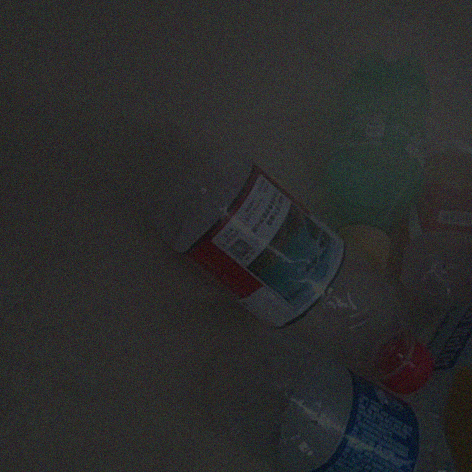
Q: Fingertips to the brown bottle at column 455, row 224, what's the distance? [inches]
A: 11.0
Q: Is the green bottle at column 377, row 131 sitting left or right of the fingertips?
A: right
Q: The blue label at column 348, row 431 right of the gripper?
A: yep
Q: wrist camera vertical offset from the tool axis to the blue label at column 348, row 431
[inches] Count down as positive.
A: +5.3
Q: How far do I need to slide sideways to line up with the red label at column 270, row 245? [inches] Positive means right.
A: +1.4
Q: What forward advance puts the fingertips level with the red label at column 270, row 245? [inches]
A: 6.4
